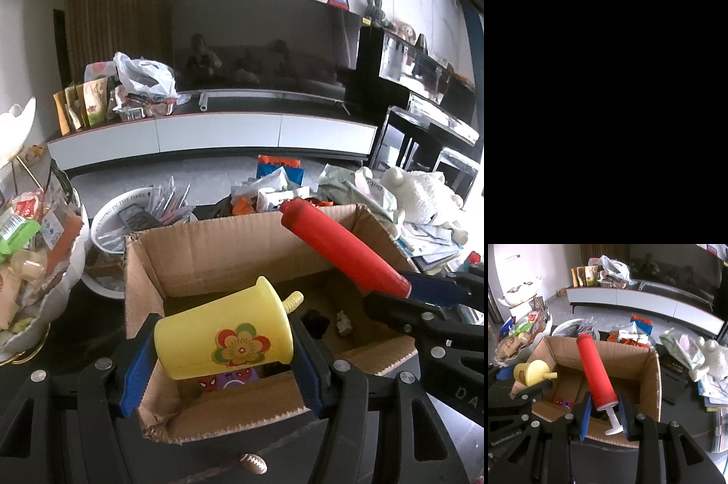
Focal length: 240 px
> Please report the distance between the lens and the open cardboard box at (183, 259). Use m. Round it.
0.20 m.
> Please tell me the depth of the point at (266, 359) as seen from the camera. Use m. Round it.
0.09 m.
> How far away does the yellow cup at (222, 331) sit from the point where this was shot in m? Round it.
0.09 m.
> Let me check the distance from the point at (112, 386) to the yellow cup at (222, 331). Use m. Round it.
0.05 m.
> what depth is the point at (255, 134) at
Use m. Round it.
1.18 m.
> Along the viewing direction, how far away is the point at (112, 386) in m? Round it.
0.06 m.
